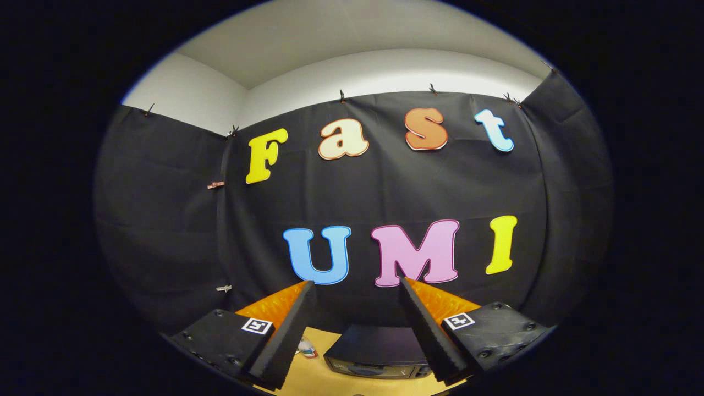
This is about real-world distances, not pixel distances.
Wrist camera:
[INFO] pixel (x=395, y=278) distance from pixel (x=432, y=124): 0.758 m
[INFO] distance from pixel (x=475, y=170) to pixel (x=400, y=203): 0.364 m
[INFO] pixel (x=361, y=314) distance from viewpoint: 0.643 m
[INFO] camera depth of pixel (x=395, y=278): 0.629 m
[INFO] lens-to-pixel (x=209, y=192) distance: 0.751 m
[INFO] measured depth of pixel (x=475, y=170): 0.601 m
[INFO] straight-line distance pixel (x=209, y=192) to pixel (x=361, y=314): 1.088 m
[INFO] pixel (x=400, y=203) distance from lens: 0.662 m
